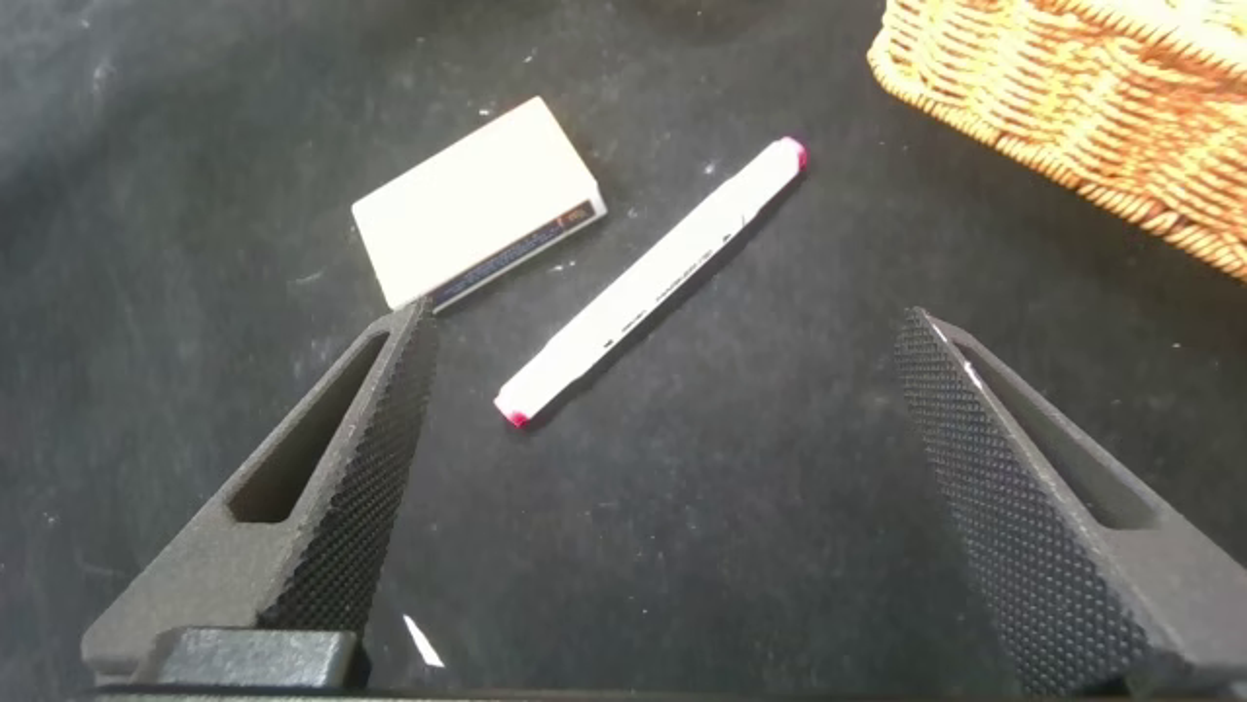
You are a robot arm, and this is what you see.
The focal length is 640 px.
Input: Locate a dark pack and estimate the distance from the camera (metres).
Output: I can't tell, because I don't see any dark pack.
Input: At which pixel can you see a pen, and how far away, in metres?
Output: <653, 283>, 0.23 m
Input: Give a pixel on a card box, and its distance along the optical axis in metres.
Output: <478, 205>, 0.26 m
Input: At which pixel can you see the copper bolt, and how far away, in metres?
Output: The camera can't see the copper bolt from here.
